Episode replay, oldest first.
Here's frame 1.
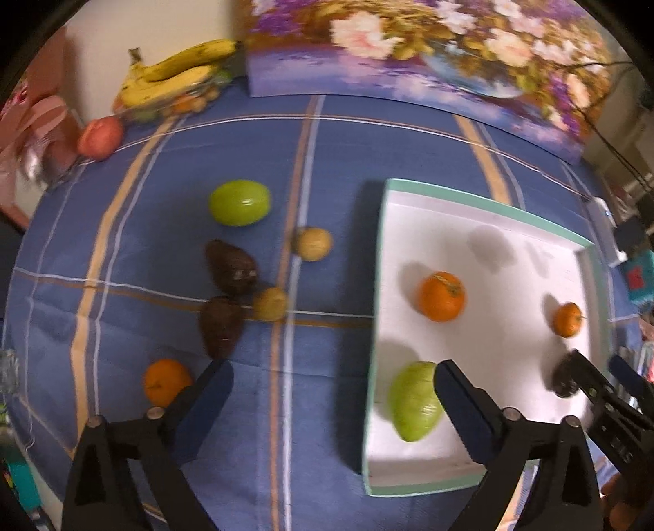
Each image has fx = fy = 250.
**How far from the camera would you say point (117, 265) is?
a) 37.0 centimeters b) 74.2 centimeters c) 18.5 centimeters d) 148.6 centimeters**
c

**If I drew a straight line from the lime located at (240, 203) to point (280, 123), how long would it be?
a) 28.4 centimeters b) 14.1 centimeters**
b

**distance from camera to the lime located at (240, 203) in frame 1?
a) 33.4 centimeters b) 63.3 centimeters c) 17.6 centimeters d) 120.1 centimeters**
c

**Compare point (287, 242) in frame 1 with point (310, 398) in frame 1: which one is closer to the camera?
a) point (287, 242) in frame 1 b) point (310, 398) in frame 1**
b

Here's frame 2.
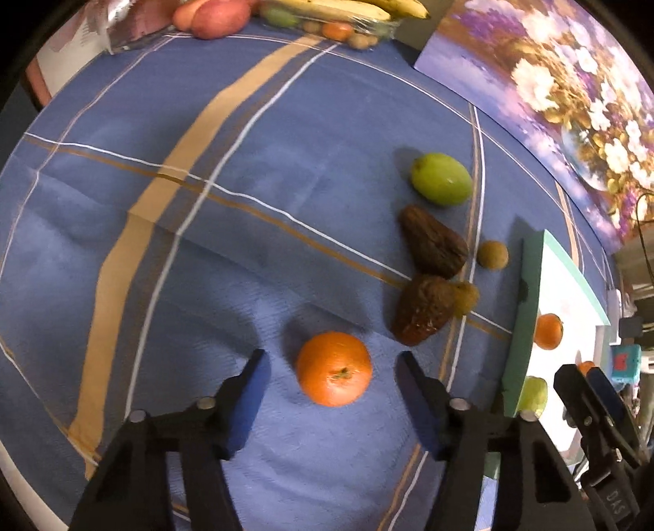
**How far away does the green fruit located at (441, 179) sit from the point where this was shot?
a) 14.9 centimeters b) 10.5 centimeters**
a

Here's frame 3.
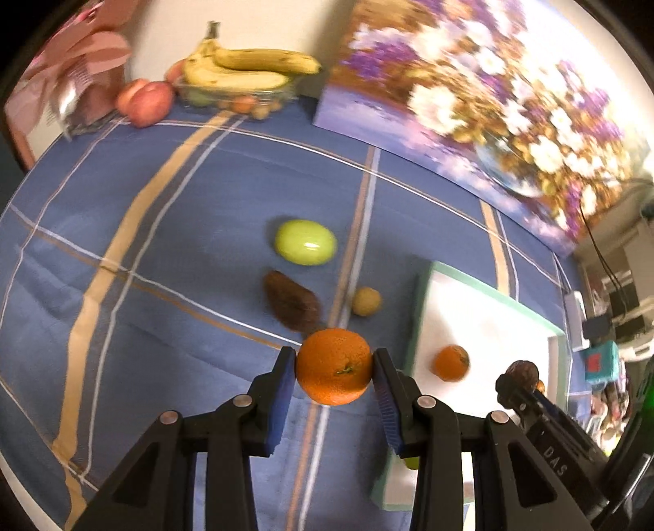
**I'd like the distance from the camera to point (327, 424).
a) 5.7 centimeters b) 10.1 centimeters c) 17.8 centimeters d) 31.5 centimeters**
c

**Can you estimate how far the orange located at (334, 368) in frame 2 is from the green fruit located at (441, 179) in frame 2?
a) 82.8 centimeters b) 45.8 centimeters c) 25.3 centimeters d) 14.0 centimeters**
d

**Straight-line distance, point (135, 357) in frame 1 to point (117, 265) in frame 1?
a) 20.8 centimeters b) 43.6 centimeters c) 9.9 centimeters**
c

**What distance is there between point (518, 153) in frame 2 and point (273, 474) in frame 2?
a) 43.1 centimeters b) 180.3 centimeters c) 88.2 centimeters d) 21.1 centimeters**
a

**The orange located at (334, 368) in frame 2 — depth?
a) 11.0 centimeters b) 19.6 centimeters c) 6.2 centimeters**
a

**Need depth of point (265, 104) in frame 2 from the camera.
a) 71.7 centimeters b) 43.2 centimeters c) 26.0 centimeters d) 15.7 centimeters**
d

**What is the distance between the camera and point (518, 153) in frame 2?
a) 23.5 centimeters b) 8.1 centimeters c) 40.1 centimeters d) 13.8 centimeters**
a

